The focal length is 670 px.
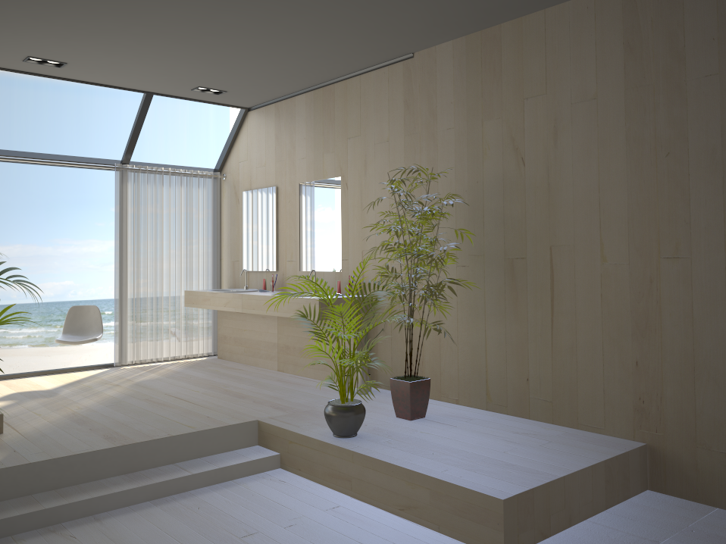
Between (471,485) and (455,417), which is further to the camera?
(455,417)

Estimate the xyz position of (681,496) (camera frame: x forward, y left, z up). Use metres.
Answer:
(3.82, -1.78, -1.26)

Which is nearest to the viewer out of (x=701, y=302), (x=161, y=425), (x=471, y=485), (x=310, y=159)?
(x=471, y=485)

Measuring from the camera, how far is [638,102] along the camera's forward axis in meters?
3.93

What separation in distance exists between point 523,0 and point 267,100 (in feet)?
11.0

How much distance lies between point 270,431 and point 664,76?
10.8ft

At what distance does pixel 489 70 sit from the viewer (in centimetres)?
476

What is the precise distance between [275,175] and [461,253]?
2.64m

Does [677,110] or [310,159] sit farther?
[310,159]

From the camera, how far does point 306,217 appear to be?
6487 millimetres

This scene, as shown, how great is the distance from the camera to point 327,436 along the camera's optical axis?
13.7 feet

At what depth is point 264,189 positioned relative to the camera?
23.0 ft

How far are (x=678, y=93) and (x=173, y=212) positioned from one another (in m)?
5.24

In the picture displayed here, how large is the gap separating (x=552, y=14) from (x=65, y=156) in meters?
4.86

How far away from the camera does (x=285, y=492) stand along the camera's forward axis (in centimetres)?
398

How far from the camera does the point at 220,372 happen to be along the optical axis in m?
6.63

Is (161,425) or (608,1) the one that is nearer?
(608,1)

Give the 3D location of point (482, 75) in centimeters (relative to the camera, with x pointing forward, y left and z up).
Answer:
(481, -87, 143)

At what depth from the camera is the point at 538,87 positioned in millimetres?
4454

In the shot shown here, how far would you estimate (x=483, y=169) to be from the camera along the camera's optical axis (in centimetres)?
482

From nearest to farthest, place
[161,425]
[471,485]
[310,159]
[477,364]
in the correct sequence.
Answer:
1. [471,485]
2. [161,425]
3. [477,364]
4. [310,159]

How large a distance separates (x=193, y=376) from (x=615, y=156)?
429 cm

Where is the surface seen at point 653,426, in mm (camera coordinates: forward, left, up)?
(3933, -1684, -895)
